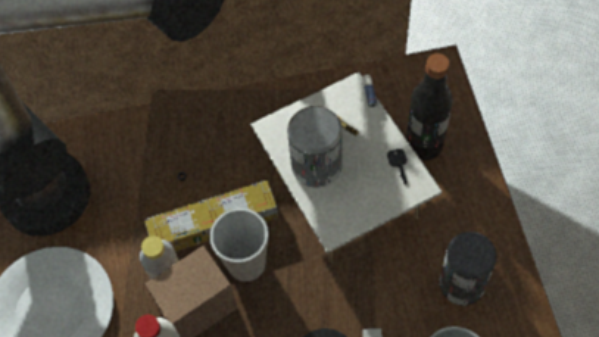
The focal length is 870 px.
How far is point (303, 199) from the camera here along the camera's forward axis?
1234 mm

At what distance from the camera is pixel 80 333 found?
1.266 m

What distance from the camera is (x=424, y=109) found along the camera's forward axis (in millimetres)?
1251

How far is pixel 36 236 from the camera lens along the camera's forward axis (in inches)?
52.83

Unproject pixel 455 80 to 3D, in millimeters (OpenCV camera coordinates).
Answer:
(260, -147, 1444)

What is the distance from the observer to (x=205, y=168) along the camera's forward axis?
54.59 inches

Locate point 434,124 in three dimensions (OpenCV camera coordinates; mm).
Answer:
(199, -65, 1277)

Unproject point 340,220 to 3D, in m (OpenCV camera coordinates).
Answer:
(0.058, 0.071, 1.217)

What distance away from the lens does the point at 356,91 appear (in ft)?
4.305

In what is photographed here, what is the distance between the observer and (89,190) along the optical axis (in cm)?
136.6

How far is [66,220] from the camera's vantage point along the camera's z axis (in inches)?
52.32

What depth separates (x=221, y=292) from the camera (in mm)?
1191

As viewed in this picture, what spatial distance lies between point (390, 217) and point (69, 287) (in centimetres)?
49.1
